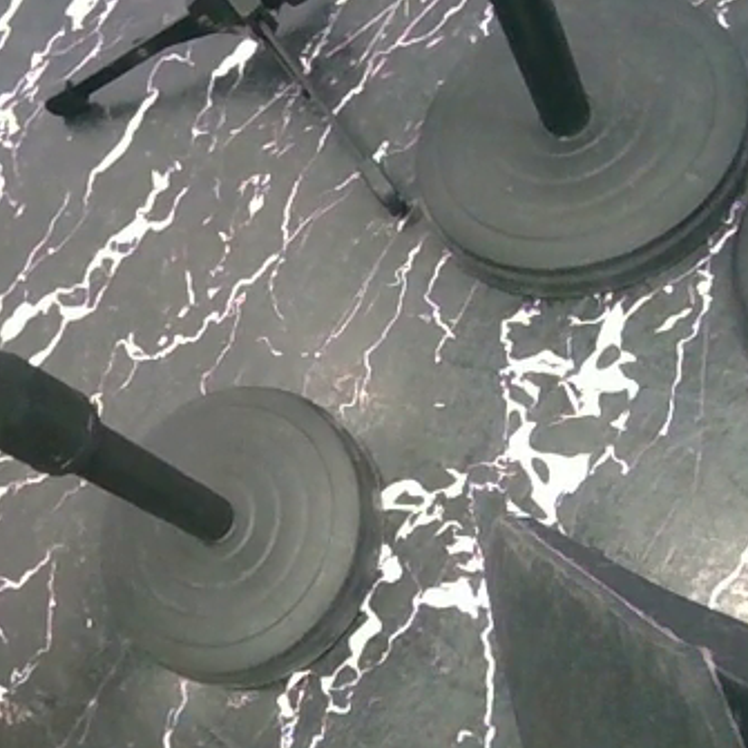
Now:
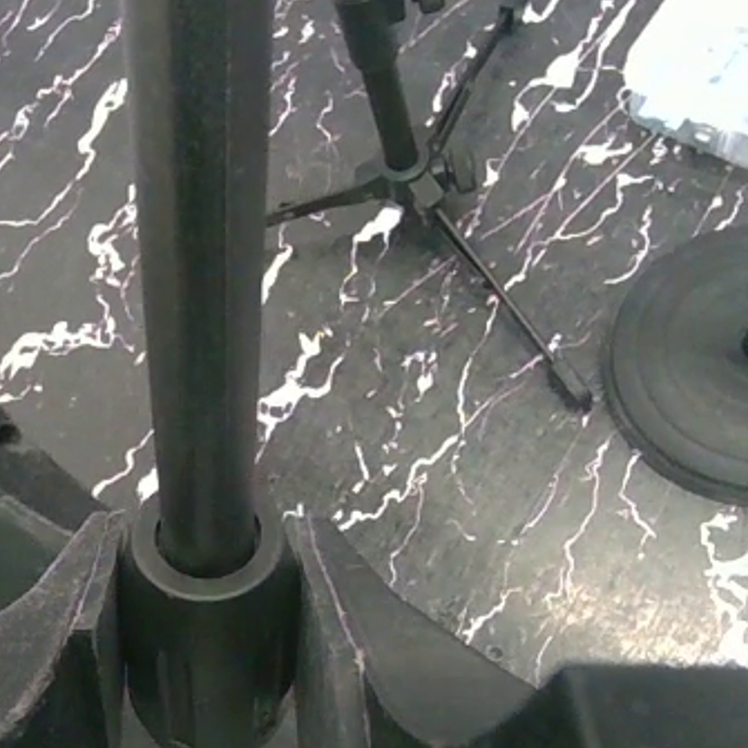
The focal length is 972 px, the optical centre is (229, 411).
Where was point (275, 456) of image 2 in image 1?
[116, 289]
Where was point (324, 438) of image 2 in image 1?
[160, 268]
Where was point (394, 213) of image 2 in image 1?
[250, 44]
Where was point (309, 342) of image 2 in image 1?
[160, 178]
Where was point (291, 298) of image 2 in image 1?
[150, 138]
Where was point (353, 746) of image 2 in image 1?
on the gripper
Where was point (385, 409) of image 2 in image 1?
[216, 234]
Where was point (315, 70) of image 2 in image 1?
out of view
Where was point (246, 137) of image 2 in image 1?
moved
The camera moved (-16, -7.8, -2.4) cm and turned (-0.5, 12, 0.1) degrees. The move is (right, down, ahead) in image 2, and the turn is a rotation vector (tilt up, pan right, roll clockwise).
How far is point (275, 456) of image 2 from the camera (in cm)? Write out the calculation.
In image 1: (116, 289)
Lens distortion: small
Corrected for the turn = (116, 289) rotated by (0.5, -12, -0.1) degrees = (-99, 275)
Disparity in x = -99 - 275 = -374 px
Pixels from centre = -99 - 229 = -328 px
Depth = (focal length · move right - pixels from centre · move ahead) / disparity = (972 · (-16) - (-328) · (-2.4)) / (-374) = (-15552 - 787.2) / (-374) = -16339.2 / (-374) = 43.7 cm
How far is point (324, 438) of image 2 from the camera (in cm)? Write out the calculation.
In image 1: (160, 268)
Lens distortion: small
Corrected for the turn = (160, 268) rotated by (0.5, -12, -0.1) degrees = (-51, 254)
Disparity in x = -51 - 324 = -375 px
Pixels from centre = -51 - 229 = -280 px
Depth = (focal length · move right - pixels from centre · move ahead) / disparity = (972 · (-16) - (-280) · (-2.4)) / (-375) = (-15552 - 672) / (-375) = -16224 / (-375) = 43.3 cm
